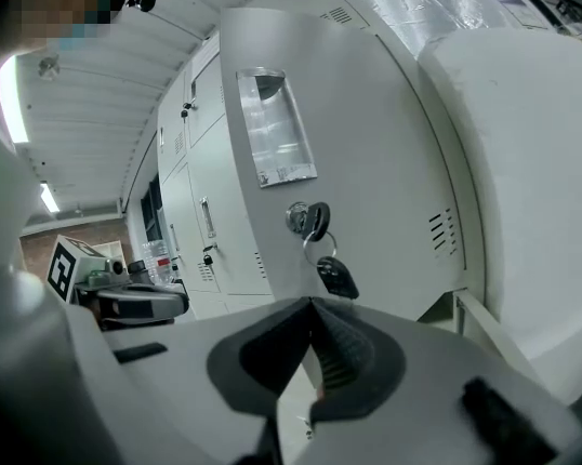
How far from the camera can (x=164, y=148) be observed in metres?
0.551

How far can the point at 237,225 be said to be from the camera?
1.216 ft

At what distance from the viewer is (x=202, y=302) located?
22.20 inches

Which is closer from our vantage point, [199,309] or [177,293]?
[177,293]

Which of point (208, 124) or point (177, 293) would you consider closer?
point (177, 293)

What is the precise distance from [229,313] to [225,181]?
15.22 inches

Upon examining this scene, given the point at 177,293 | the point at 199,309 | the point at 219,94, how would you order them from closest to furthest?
the point at 177,293, the point at 219,94, the point at 199,309

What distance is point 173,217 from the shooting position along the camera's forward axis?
0.564 meters

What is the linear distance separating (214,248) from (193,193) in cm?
18.4

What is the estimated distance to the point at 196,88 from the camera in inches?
15.55

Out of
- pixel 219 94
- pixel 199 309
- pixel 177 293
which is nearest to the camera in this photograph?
pixel 177 293

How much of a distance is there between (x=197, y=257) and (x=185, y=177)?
0.260 meters

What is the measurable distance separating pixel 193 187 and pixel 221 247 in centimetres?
20.8

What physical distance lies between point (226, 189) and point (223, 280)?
0.823 ft

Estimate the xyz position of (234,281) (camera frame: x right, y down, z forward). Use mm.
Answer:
(-150, 130, 421)

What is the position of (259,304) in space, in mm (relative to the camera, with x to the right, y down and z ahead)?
(-81, 178, 393)

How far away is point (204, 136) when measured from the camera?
0.391 meters

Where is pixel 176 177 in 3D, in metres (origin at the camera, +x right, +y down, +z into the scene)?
(-0.409, -0.183, 0.508)

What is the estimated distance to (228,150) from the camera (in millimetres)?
347

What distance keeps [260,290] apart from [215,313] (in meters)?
0.286

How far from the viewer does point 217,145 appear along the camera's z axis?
0.365m

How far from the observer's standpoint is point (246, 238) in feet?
1.193
